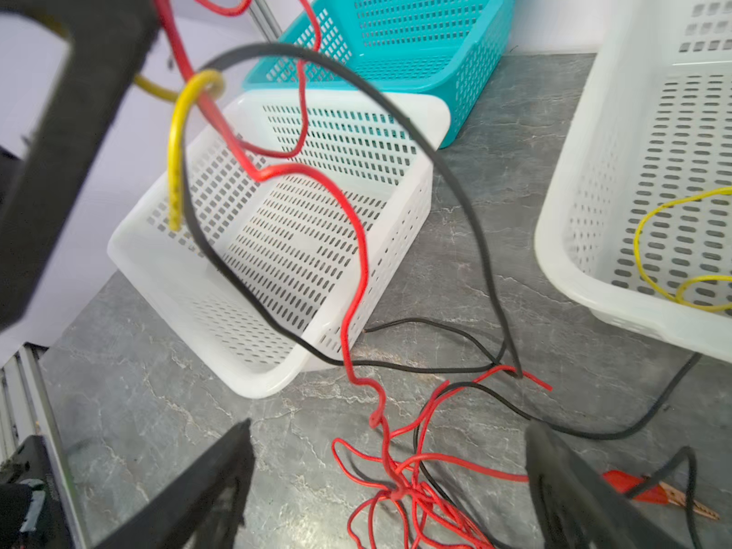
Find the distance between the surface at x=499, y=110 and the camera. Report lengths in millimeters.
Roughly 364 millimeters from the viewpoint.

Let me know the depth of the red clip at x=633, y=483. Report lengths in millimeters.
The depth is 178 millimeters.

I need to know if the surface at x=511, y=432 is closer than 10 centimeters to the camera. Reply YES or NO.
NO

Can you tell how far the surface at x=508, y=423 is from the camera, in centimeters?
The camera is 22.0 centimeters from the surface at x=508, y=423.

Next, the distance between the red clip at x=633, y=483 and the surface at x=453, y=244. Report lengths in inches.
It's about 8.2 inches.

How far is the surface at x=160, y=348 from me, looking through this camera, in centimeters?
I'd estimate 42.8 centimeters.

